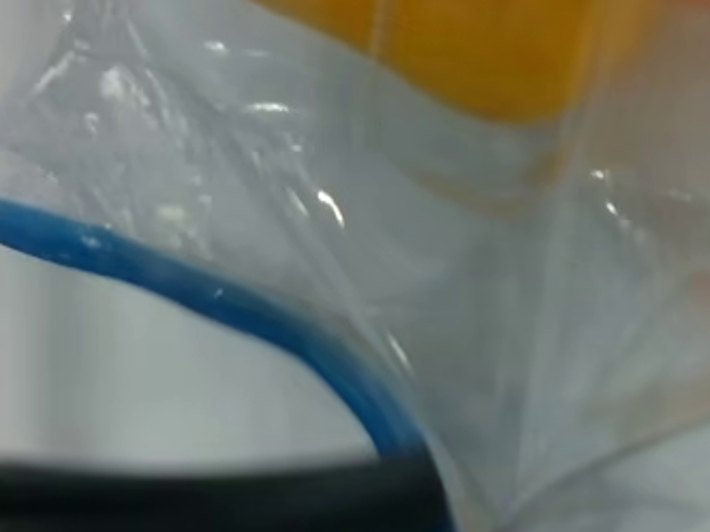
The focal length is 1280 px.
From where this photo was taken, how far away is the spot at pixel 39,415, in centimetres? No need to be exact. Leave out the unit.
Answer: 54
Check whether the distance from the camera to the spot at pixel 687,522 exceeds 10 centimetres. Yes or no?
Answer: Yes.
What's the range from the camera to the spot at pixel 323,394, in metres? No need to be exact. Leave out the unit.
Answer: 0.37
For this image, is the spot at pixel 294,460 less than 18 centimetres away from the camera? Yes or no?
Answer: No.
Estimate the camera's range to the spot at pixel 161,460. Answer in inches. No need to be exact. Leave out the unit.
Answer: 18
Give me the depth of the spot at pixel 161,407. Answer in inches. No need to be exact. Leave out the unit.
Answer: 18
